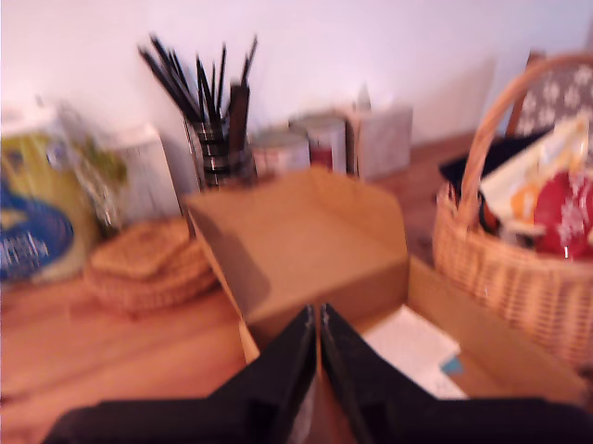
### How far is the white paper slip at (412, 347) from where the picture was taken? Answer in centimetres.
42.2 cm

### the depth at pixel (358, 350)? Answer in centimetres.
9.9 cm

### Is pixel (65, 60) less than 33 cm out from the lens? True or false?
false

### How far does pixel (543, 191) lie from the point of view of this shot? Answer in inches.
15.1 in

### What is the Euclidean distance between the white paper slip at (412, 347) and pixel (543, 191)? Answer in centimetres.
19.1 cm

